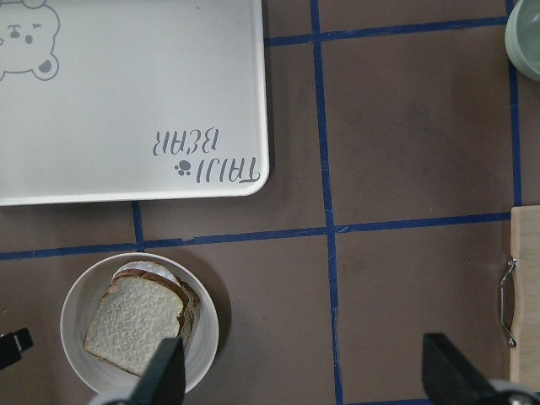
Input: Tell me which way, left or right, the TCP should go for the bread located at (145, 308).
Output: left
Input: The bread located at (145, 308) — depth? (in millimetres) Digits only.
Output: 467
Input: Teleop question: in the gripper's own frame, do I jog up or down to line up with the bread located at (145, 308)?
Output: down
